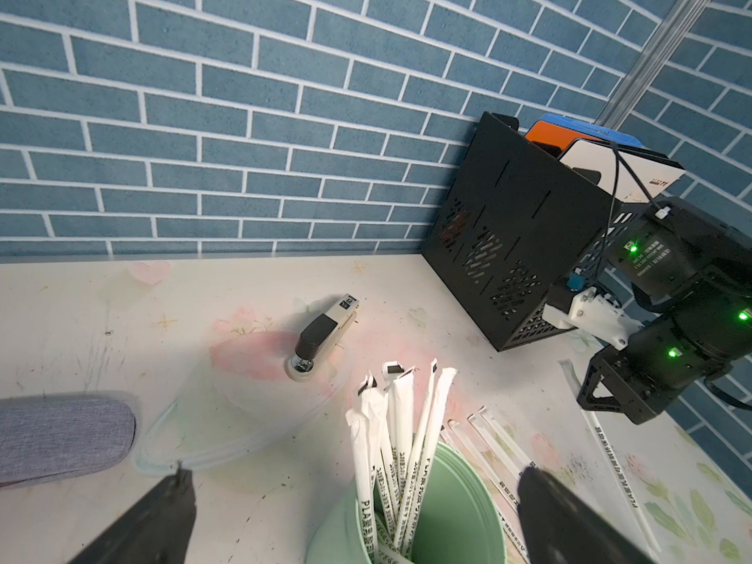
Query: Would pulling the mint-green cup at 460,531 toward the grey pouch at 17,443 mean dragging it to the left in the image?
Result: Yes.
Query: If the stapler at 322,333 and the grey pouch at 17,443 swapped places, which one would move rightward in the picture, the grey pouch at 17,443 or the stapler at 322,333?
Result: The grey pouch.
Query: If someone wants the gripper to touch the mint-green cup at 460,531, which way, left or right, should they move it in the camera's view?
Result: Right.
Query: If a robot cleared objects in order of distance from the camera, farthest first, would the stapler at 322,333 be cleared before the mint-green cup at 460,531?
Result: Yes.
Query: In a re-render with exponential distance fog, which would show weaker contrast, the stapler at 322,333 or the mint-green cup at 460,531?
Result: The stapler.
